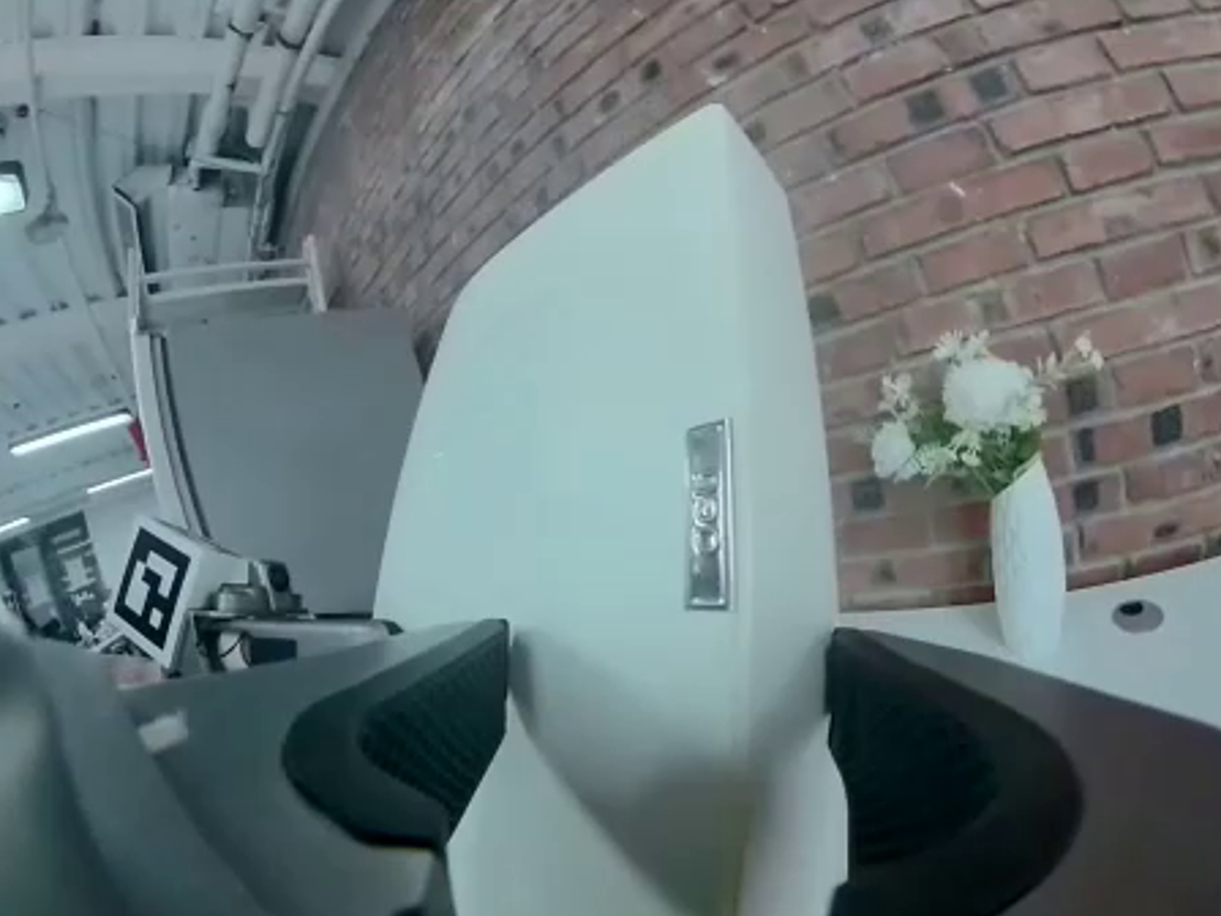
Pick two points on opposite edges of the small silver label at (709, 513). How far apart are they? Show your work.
Actual span: about 3.4 cm
Opposite edges: (709, 423), (709, 609)
Span in the image = 609 - 423 = 186 px
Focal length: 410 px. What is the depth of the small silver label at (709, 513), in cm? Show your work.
Distance from the camera = focal length * actual span / span in the image = 410 * 3.4 / 186 = 7.5 cm
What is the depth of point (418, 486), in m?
0.138
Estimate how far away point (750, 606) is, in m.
0.064
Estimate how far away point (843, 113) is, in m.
0.382
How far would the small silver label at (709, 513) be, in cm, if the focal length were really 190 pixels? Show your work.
Distance from the camera = focal length * actual span / span in the image = 190 * 3.4 / 186 = 3.5 cm
